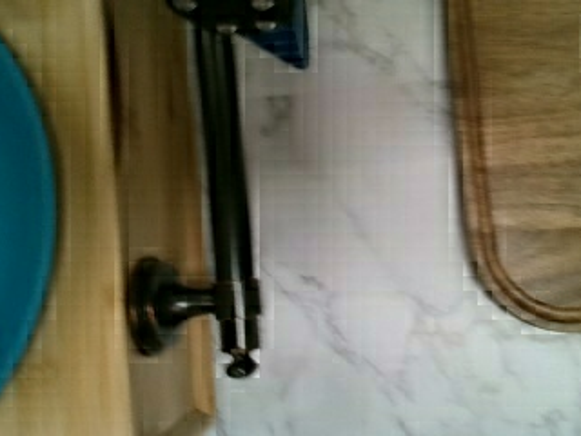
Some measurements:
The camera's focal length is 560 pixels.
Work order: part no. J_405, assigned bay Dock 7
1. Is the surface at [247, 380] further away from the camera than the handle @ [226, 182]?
Yes
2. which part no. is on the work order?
J_405
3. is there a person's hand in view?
No, there's no hand in view.
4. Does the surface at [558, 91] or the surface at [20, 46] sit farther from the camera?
surface at [558, 91]
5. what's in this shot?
A dark metal bar with a round mounting base beside light wood, over a white marble-look surface with a wooden board on the right.
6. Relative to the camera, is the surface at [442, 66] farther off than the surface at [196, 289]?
Yes
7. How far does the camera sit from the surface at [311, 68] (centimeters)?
38.5
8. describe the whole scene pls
A white marble-look surface with grey veins fills the middle, with a brown rounded-corner wooden board on the right. On the left there's light wood with a dark metal bar along it, and part of a curved blue object at the edge. The image is a bit blurry.
